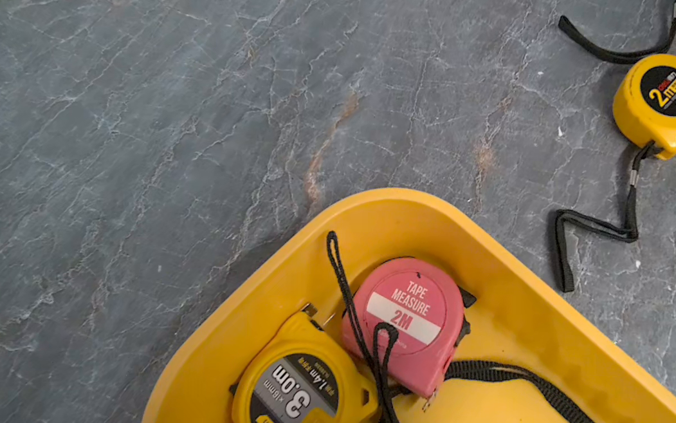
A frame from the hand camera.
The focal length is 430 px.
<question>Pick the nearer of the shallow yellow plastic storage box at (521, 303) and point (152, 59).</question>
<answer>shallow yellow plastic storage box at (521, 303)</answer>
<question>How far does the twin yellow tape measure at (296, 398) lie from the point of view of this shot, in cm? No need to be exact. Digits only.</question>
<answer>20</answer>
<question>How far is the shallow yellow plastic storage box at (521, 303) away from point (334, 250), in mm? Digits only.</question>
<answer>87</answer>
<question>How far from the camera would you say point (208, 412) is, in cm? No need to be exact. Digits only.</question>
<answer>20</answer>
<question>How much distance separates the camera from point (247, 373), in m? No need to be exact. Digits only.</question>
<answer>0.21</answer>
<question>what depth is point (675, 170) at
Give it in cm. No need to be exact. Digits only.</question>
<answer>23</answer>
